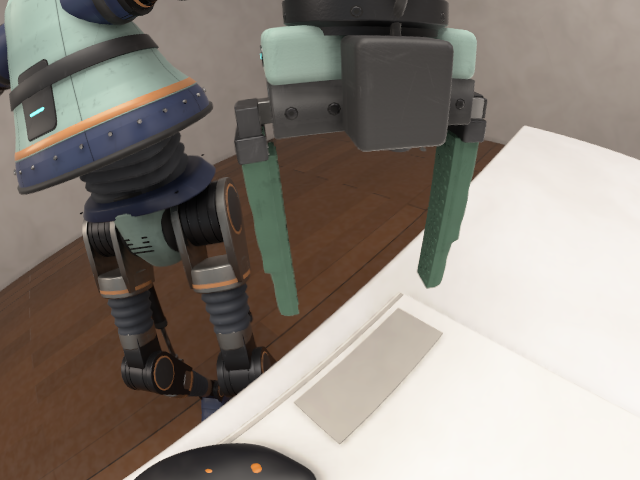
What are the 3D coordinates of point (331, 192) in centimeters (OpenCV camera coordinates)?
(8.2, -33.7, 228.1)

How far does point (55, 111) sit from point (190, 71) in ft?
9.333

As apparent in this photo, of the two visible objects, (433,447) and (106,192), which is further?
(106,192)

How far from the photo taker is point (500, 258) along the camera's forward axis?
17.52 inches

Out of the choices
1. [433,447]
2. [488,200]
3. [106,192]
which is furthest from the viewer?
[488,200]

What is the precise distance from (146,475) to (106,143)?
37.8 centimetres

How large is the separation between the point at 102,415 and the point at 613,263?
1.691 metres

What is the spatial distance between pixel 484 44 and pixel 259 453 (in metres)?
3.246

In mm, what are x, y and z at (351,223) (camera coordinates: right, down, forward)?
(188, -98, 1924)

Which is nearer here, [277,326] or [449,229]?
[449,229]

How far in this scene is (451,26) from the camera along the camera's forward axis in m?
2.422

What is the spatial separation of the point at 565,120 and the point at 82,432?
384.4 cm

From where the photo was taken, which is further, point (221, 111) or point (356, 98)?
point (221, 111)

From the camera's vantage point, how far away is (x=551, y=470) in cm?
18.7

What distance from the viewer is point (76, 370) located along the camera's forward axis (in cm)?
120.4

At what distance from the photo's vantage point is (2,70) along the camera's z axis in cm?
28.5

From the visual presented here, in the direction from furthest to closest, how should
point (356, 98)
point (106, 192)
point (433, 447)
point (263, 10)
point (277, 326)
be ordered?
point (263, 10) > point (277, 326) > point (106, 192) > point (433, 447) > point (356, 98)

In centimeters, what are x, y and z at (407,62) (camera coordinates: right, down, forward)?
(2.5, -5.1, 8.1)

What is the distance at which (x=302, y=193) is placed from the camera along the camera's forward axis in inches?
91.71

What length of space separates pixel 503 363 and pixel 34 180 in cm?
65.1

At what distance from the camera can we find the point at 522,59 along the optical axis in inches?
84.10

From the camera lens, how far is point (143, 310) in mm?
665

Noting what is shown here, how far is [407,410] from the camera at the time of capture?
277mm
